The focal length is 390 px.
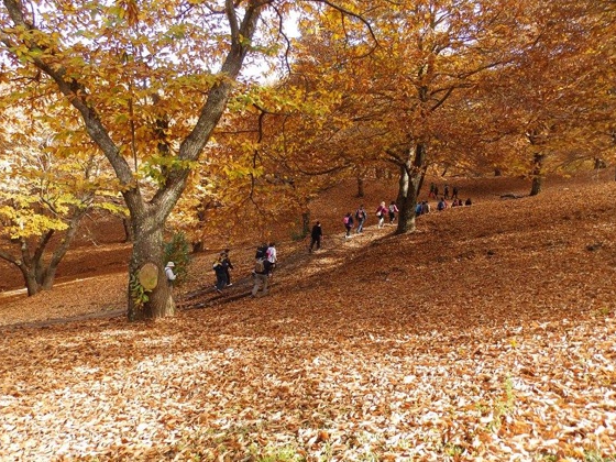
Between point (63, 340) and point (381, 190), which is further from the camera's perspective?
point (381, 190)

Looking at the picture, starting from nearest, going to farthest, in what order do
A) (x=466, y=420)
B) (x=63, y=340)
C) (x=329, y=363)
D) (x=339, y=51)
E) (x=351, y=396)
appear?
1. (x=466, y=420)
2. (x=351, y=396)
3. (x=329, y=363)
4. (x=63, y=340)
5. (x=339, y=51)

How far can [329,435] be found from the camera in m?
4.00

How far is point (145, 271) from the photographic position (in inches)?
330

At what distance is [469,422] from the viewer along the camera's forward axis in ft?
12.8

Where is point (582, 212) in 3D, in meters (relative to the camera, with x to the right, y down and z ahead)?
(9.62, -0.64, 13.57)

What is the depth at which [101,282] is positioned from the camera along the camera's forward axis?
71.8ft

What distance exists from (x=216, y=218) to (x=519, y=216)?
39.5 feet

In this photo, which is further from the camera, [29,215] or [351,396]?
[29,215]

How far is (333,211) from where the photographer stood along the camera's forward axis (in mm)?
33945

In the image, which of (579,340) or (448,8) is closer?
(579,340)

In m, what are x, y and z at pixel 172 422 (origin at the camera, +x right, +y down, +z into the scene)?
(-1.61, 2.28, 4.65)

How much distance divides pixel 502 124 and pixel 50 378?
38.0 feet

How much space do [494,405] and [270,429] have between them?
2.42m

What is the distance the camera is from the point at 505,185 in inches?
1420

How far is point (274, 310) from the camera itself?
9.87 m

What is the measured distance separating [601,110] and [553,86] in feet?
4.56

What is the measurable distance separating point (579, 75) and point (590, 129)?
57.1 inches

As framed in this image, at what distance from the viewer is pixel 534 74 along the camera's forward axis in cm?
965

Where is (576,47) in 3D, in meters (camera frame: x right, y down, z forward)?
(6.13, -4.17, 8.83)

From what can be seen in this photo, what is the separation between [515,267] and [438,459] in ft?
24.0

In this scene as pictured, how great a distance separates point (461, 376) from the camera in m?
4.91

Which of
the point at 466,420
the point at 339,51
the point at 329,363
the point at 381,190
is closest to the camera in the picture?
the point at 466,420
